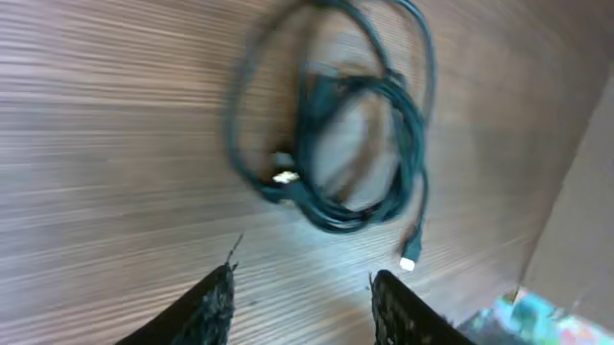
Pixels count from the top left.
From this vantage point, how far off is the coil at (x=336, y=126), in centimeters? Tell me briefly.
The camera sees the coil at (x=336, y=126) at a depth of 25.5 centimeters.
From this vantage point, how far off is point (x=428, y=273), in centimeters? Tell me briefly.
The camera sees point (x=428, y=273) at a depth of 44.9 centimeters.
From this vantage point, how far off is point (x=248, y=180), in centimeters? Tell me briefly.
The camera sees point (x=248, y=180) at a depth of 22.4 centimeters.
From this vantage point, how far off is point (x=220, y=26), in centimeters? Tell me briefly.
The camera sees point (x=220, y=26) at a depth of 17.9 centimeters.
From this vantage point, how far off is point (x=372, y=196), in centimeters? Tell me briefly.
The camera sees point (x=372, y=196) at a depth of 31.4 centimeters.
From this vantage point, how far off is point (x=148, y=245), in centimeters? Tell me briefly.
The camera sees point (x=148, y=245) at a depth of 19.7 centimeters.
